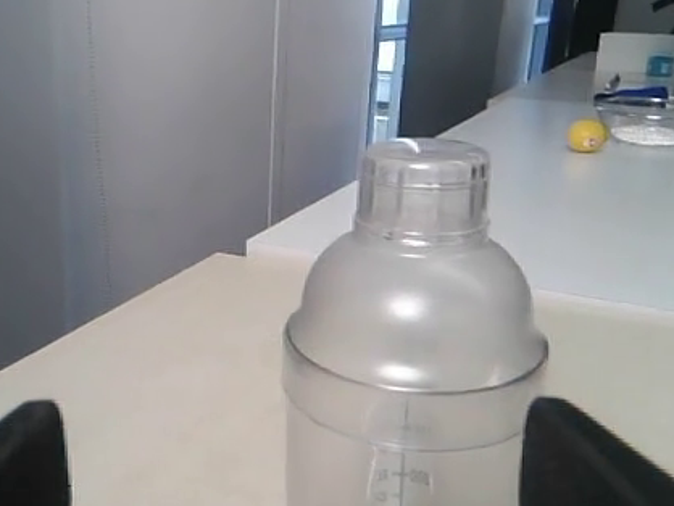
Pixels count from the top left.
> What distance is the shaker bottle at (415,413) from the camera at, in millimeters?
230 millimeters, roughly.
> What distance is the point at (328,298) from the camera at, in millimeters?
246 millimeters, roughly.
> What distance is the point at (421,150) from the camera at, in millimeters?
252 millimeters, roughly.
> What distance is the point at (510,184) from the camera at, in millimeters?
1203 millimeters, roughly.
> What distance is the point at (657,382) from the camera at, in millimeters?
608 millimeters, roughly.
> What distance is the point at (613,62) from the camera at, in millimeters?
3154 millimeters, roughly.
